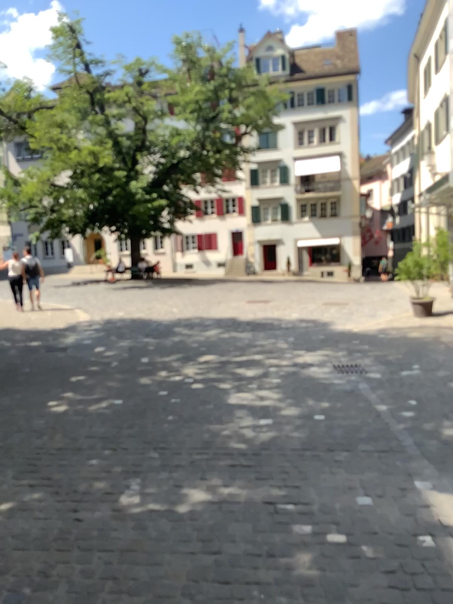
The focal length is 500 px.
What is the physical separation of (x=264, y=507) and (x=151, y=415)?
193 cm

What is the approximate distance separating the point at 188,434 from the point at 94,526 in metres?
1.44

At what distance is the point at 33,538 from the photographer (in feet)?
8.48

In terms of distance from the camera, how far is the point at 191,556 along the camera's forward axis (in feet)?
7.81

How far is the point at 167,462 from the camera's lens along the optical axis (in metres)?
3.52

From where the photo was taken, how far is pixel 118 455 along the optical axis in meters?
3.66

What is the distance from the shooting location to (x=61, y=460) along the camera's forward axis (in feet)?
11.8

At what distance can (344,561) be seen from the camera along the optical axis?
91.4 inches

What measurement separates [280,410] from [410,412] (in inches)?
45.2

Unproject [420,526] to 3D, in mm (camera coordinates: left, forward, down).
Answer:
(-1006, 2607, 1180)

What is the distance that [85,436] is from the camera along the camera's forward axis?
4.04 meters

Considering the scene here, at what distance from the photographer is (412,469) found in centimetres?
330

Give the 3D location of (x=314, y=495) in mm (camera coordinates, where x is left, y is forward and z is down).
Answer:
(-516, 2982, 1167)

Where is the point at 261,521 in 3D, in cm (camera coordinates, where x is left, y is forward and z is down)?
(-19, 269, 119)

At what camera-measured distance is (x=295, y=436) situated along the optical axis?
3984mm
